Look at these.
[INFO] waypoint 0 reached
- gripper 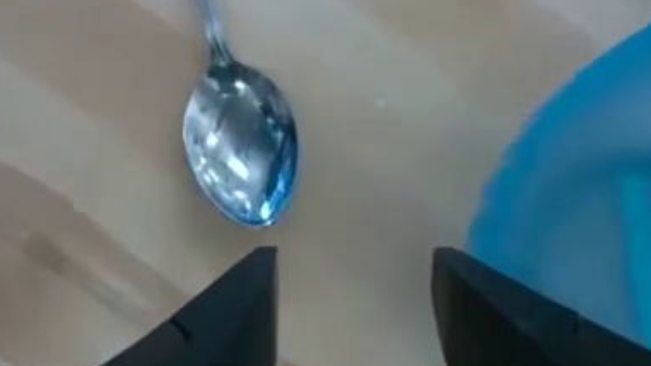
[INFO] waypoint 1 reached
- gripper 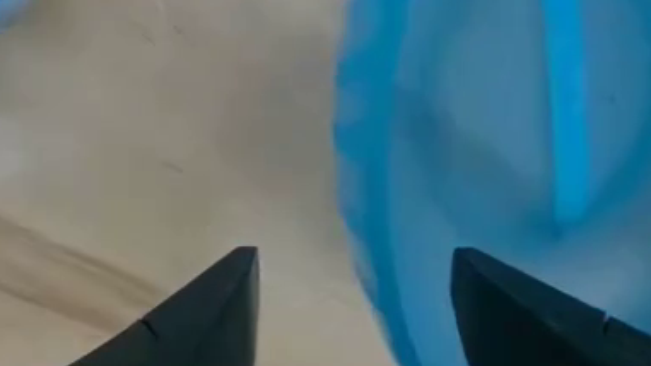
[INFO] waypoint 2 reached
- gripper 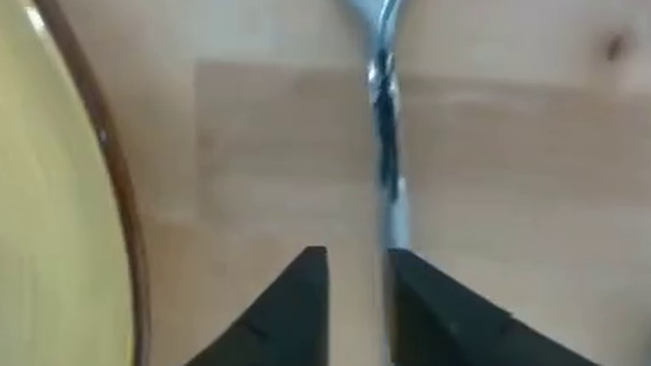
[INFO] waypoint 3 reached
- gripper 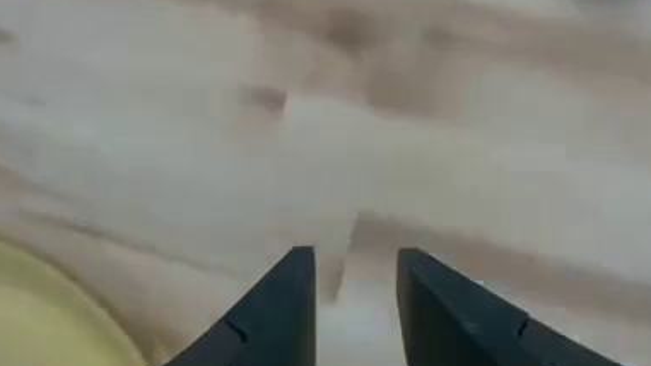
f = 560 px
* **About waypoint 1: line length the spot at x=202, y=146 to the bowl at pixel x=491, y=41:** 9 cm.
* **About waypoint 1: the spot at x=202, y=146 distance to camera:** 14 cm.
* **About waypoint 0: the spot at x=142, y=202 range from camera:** 21 cm.
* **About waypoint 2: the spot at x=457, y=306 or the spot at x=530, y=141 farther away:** The spot at x=530, y=141.
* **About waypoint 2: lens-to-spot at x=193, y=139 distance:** 14 cm.
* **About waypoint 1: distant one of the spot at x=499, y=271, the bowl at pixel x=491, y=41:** The bowl at pixel x=491, y=41.
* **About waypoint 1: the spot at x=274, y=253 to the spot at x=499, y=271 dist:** 7 cm.
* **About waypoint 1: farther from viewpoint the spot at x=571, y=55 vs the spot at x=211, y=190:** The spot at x=571, y=55.
